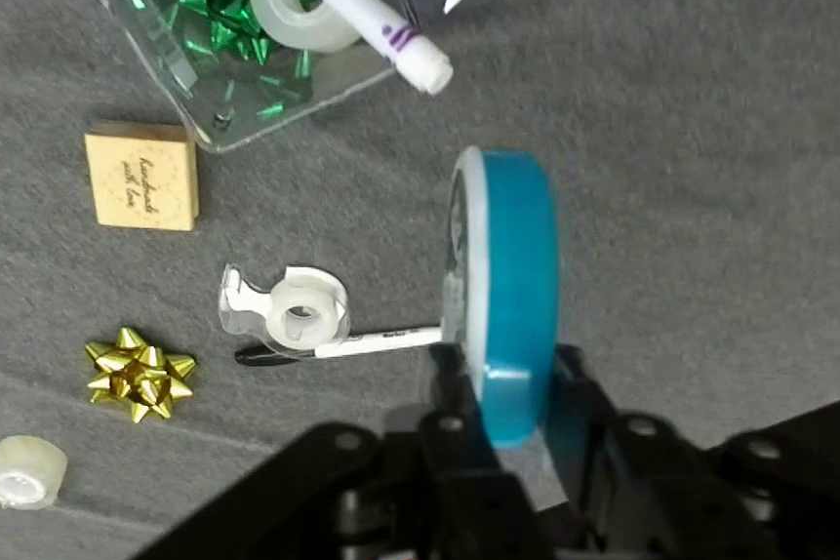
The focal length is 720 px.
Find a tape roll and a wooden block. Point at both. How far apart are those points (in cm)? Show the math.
Tape roll: pixel (22, 469), depth ≈ 51.3 cm
Wooden block: pixel (144, 180), depth ≈ 36.8 cm
Offset in the image plane ≈ 22.5 cm
Depth offset = 51.3 - 36.8 = 14.5 cm
Total distance = √(offset in the image plane² + depth offset²) = √(22.5² + 14.5²) = 26.8 cm
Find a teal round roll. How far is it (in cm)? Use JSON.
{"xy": [524, 257], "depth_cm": 15.7}
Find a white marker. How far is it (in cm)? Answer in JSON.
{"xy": [381, 342], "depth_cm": 46.4}
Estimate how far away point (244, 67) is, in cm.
35.2
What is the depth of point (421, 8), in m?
0.340
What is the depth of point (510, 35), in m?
0.349
